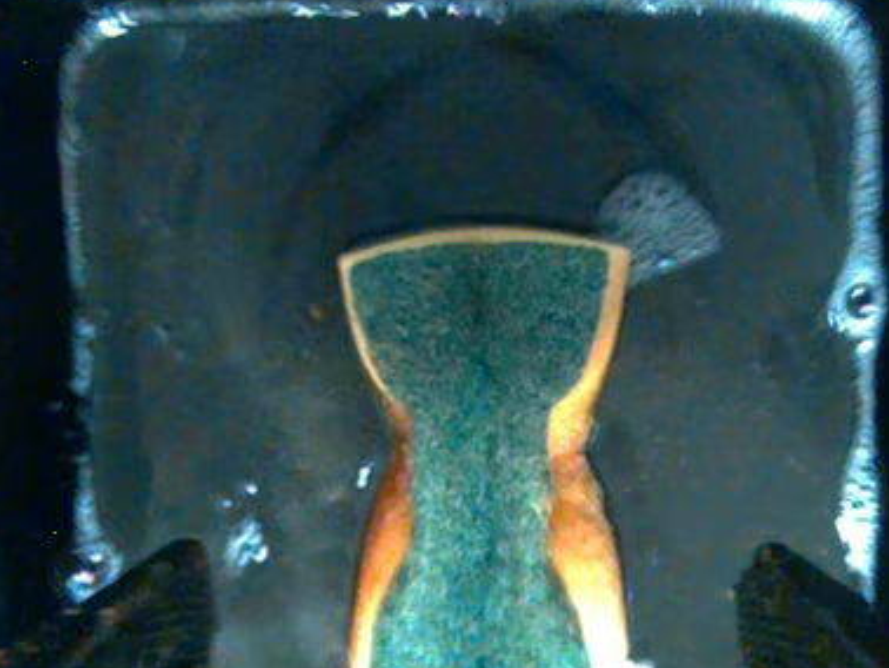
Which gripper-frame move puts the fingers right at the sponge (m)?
Right 0.00 meters, up 0.01 meters and forward 0.05 meters

